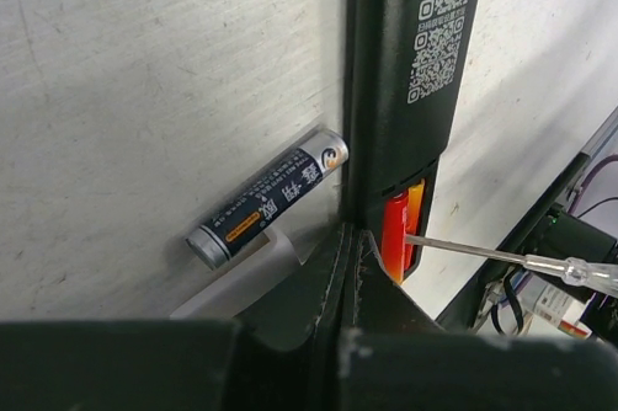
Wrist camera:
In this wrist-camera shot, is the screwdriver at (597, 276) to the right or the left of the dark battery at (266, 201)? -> right
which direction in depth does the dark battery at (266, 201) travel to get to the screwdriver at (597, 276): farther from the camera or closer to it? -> farther
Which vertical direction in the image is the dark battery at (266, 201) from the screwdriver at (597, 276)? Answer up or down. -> up
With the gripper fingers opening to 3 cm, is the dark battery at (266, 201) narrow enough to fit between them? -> yes
